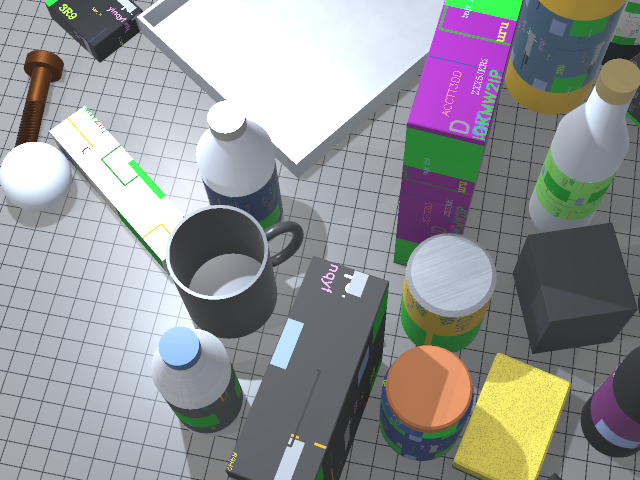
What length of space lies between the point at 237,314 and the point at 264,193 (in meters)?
0.107

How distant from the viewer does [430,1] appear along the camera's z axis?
1.026 m

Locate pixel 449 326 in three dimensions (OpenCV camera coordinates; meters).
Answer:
(0.107, 0.072, 0.797)

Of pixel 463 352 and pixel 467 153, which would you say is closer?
pixel 467 153

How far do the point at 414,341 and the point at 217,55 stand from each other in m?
0.370

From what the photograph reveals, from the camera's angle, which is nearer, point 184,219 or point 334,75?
point 184,219

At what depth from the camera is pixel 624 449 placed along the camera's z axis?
800mm

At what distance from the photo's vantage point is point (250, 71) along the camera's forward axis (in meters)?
0.998

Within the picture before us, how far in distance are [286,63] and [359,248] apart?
0.221 metres

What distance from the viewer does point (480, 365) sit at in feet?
2.847

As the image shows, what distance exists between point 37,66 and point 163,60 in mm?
127

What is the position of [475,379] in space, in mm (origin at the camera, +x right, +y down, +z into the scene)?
(139, 125, 863)

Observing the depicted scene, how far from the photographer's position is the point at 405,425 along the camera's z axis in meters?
0.743

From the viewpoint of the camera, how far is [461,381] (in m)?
0.743

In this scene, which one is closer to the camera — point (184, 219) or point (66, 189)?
point (184, 219)

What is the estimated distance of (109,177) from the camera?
3.001 ft

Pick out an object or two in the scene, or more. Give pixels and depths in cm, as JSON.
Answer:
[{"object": "box", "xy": [97, 23], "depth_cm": 99.7}]

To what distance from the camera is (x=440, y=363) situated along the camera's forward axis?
0.749 m
